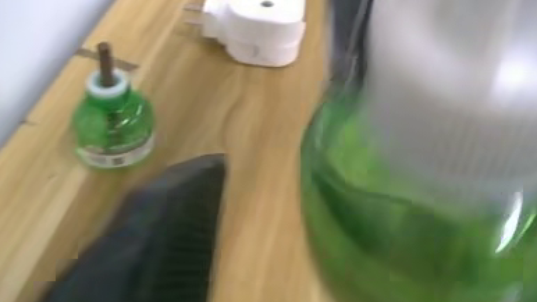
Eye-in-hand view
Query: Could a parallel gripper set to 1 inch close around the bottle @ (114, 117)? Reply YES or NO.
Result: NO.
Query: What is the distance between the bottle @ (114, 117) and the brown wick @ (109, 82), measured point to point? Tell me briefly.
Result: Looks like 0.8 inches.
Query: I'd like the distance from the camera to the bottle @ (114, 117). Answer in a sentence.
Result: That's 11.8 inches.
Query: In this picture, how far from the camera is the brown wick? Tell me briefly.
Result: Approximately 11.6 inches.
